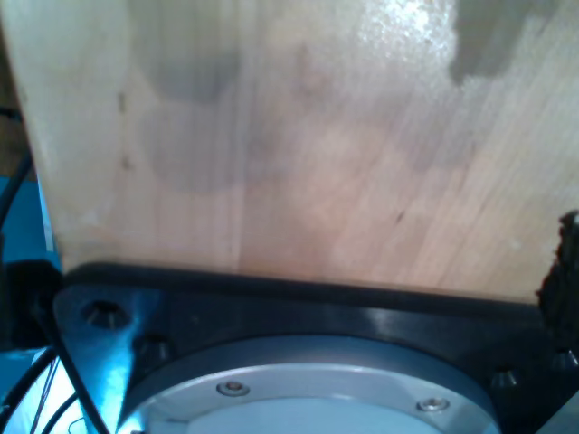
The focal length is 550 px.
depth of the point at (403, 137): 0.11 m
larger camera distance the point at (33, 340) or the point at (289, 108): the point at (33, 340)
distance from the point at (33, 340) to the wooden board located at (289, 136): 0.09 m
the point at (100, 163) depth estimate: 0.11 m
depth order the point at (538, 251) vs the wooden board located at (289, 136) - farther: the point at (538, 251)
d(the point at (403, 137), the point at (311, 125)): 0.02 m
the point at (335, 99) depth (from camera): 0.10 m
